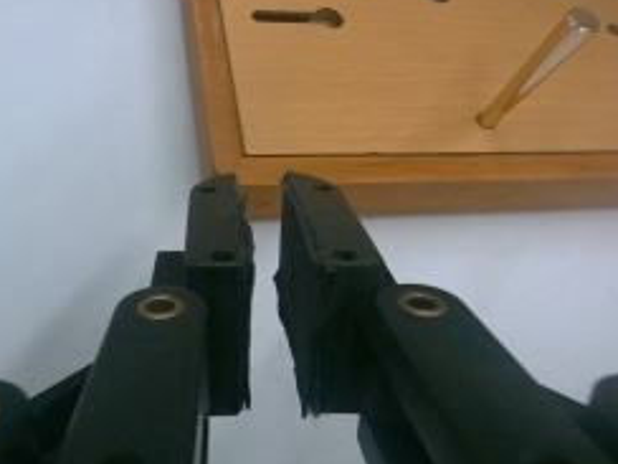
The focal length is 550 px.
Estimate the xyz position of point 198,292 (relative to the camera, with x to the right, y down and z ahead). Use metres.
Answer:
(-0.016, 0.009, 0.079)

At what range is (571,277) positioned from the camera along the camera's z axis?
182 millimetres

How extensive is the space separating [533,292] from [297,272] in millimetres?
109

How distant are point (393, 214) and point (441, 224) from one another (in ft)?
0.05

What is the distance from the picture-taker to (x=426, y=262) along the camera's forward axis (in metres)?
0.17

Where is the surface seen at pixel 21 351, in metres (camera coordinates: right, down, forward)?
(-0.070, 0.029, 0.123)

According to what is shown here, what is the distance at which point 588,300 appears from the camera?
180mm

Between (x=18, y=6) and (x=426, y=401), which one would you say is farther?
(x=18, y=6)

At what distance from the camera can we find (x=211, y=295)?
0.08 meters

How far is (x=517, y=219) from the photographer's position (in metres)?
0.19

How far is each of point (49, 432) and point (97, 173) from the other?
106 millimetres

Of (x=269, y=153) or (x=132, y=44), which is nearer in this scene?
(x=269, y=153)

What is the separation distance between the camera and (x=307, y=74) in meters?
0.17

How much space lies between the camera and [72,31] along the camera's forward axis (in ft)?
0.58

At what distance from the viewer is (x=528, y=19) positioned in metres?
0.21

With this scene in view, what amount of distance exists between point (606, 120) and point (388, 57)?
0.251 ft

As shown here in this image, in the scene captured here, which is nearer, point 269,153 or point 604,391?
point 604,391

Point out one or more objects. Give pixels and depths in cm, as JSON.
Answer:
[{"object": "board", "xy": [398, 82], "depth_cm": 18.0}]
